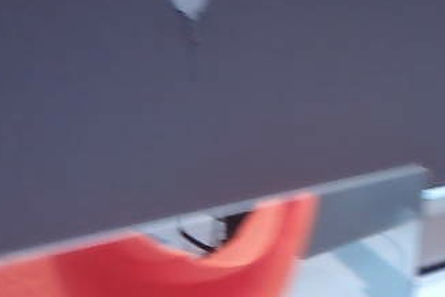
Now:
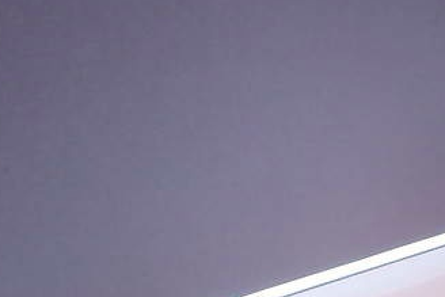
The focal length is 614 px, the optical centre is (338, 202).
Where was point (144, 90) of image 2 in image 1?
out of view
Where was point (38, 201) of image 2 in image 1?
out of view
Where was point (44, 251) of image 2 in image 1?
out of view
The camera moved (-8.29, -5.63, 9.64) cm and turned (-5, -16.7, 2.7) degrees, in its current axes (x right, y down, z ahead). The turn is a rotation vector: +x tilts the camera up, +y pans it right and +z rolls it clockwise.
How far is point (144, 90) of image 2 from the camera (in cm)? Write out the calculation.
Match in image 1: out of view, so can't triangulate
Depth ≈ 35.3 cm
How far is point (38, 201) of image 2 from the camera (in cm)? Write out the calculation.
Match in image 1: out of view, so can't triangulate
Depth ≈ 35.8 cm
